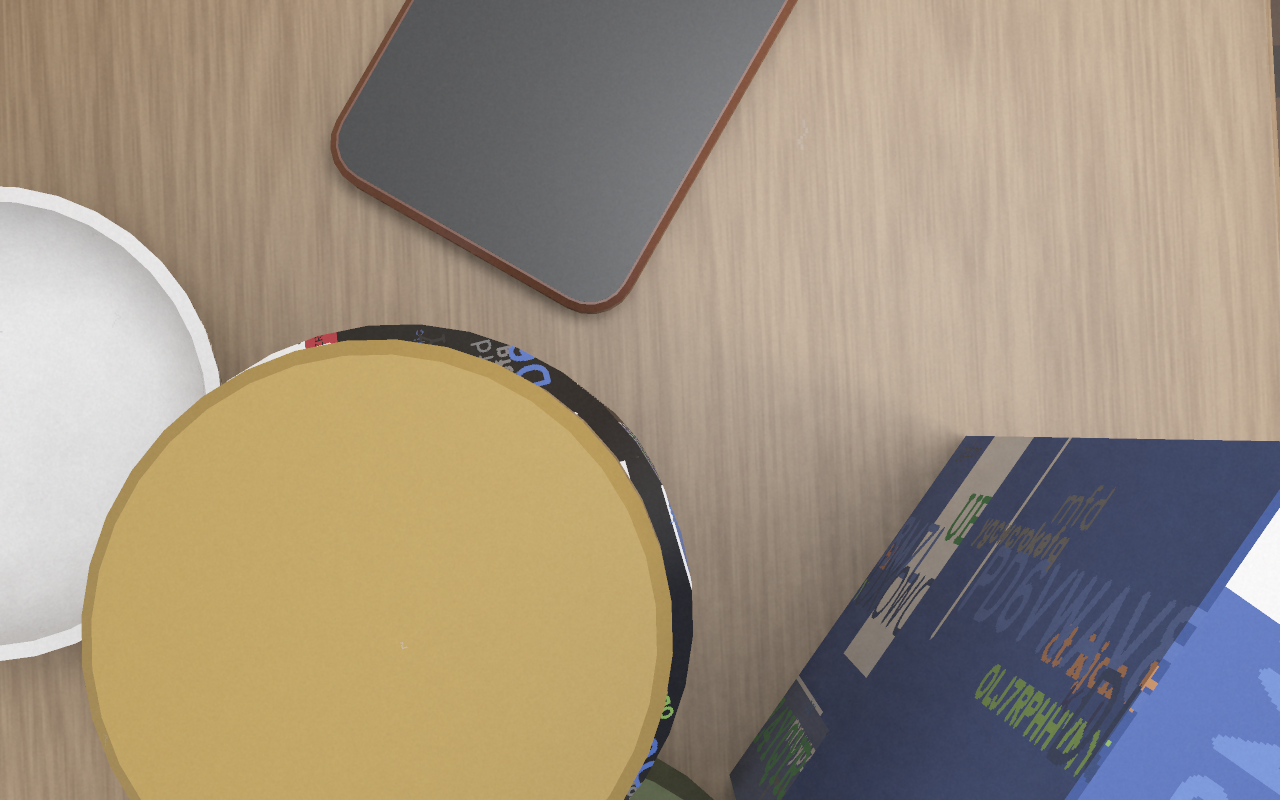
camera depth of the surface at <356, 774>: 18.1 cm
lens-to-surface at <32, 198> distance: 28.9 cm
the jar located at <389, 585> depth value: 18.2 cm
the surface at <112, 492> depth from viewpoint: 31.4 cm
